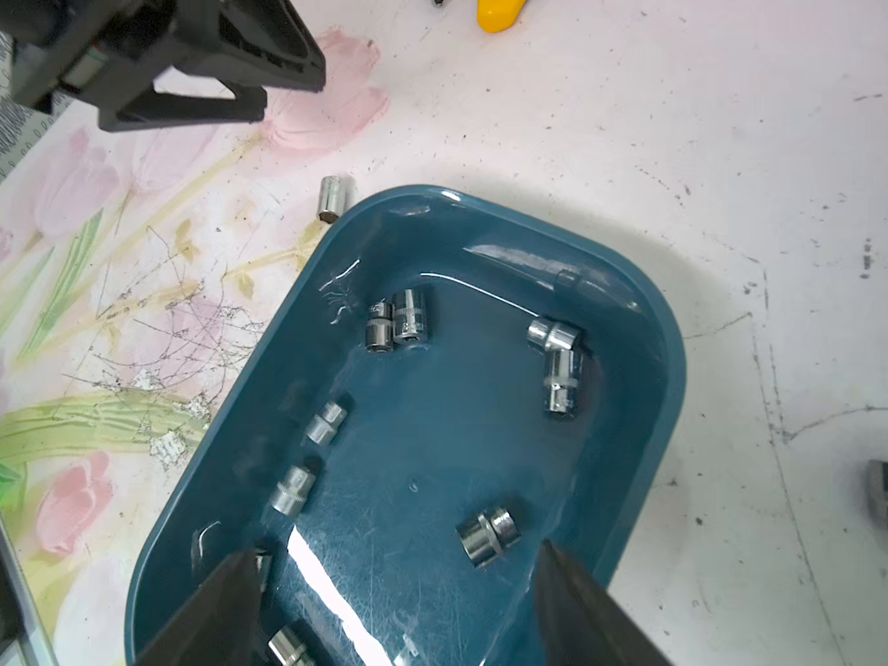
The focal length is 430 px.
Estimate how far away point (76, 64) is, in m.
0.149
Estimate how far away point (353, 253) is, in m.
0.229
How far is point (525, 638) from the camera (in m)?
0.181
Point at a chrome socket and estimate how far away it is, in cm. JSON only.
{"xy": [490, 534], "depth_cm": 20.8}
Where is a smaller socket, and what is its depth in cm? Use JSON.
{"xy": [288, 649], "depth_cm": 21.4}
